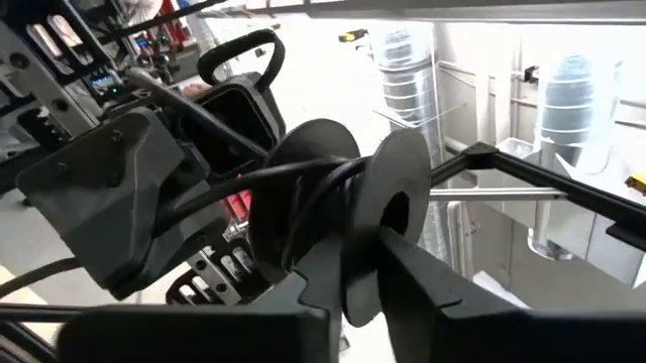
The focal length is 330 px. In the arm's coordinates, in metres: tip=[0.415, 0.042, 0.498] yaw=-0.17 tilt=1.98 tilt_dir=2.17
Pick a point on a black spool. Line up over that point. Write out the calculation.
Black spool: pixel (334, 192)
Going straight down, the gripper lands at: (355, 241)
Offset right in the picture ≈ -0.016 m
Offset up in the picture ≈ -0.006 m, after correcting for the viewing angle (in raw pixels, the point is above the landing spot)
Picture right, in the arm's axes = (cos(yaw), sin(yaw)) = (cos(-0.17), sin(-0.17)) = (0.986, -0.169)
Picture up, in the arm's axes = (-sin(yaw), cos(yaw)) = (0.169, 0.986)
Move = offset right × picture right + offset up × picture up = -0.016 × (0.986, -0.169) + (-0.006) × (0.169, 0.986) = (-0.017, -0.003) m
Target = tip + move = (0.415, 0.042) + (-0.017, -0.003) = (0.398, 0.039) m
Distance to move = √((-0.017)² + (-0.003)²) = 0.017 m
Lined up already (within 0.02 m)? 0.017 < 0.02, so yes
